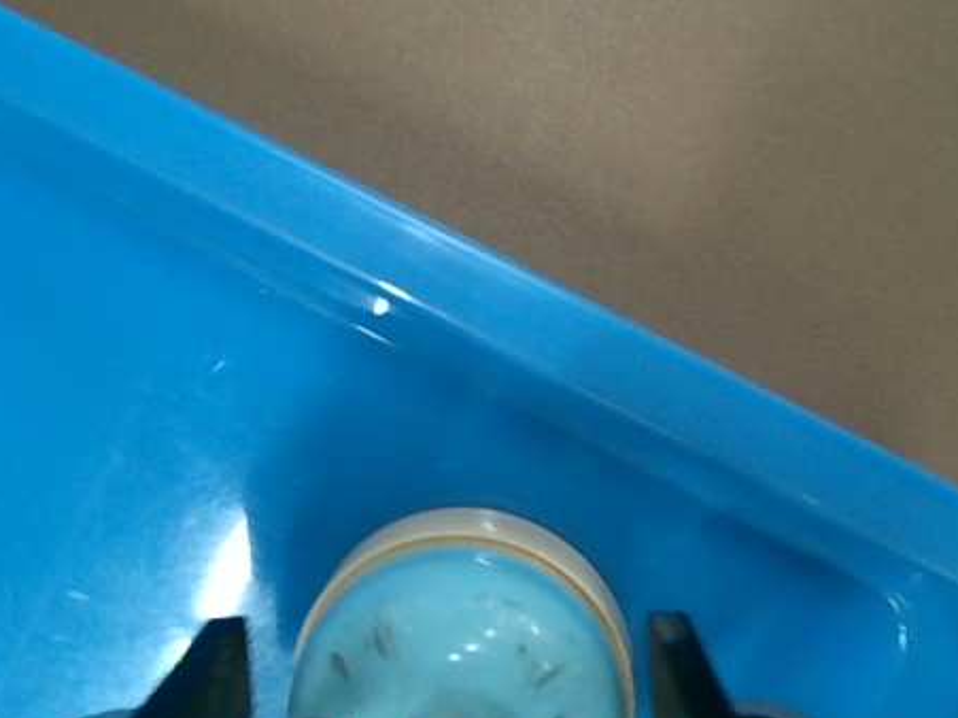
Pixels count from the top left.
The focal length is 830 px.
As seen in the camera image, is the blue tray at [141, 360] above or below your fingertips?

above

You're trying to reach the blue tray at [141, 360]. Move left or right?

left

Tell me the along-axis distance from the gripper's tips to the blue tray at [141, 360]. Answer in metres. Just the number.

0.006

